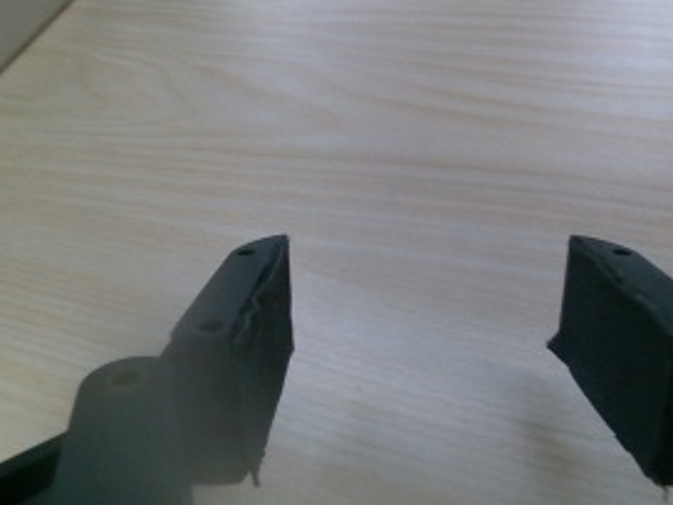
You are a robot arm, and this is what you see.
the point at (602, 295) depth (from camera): 8.2 cm
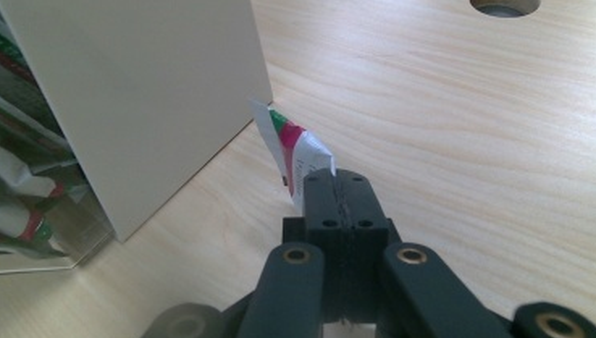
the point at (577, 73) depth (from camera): 21.2 cm
